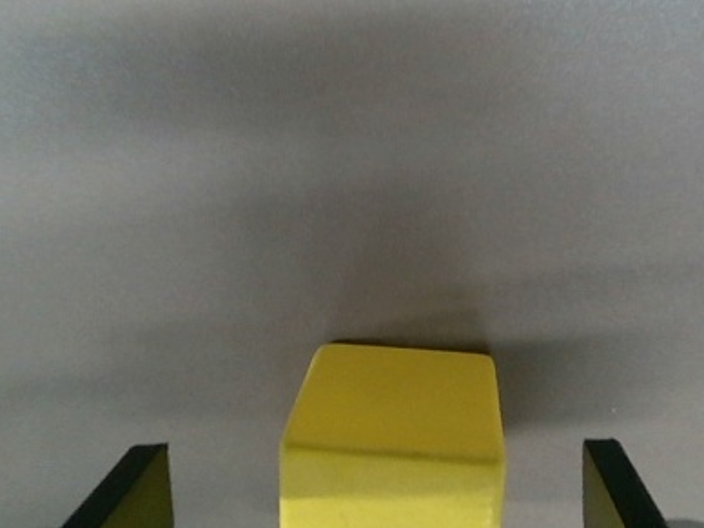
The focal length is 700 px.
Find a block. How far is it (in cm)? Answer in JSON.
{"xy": [392, 441], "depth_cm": 15.4}
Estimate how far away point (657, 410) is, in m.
0.20
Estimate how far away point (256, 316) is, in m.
0.20
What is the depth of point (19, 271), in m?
0.20
